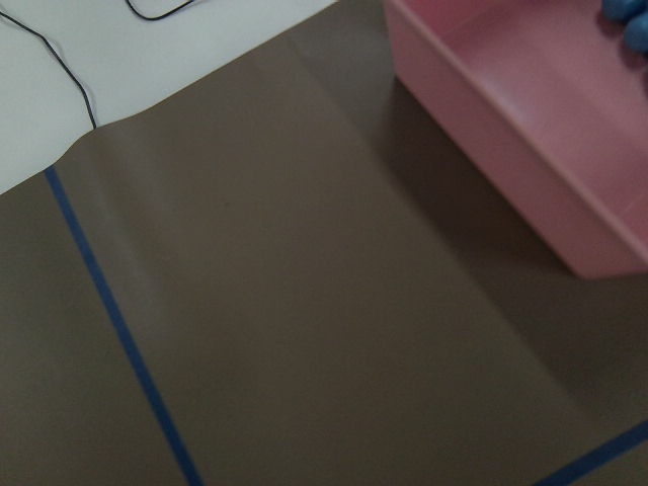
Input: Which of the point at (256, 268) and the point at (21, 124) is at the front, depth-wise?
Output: point at (256, 268)
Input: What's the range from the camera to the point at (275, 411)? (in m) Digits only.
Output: 0.332
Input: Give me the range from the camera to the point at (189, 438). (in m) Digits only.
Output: 0.336
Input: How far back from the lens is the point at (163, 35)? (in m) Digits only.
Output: 0.545
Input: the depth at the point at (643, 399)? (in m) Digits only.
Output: 0.304
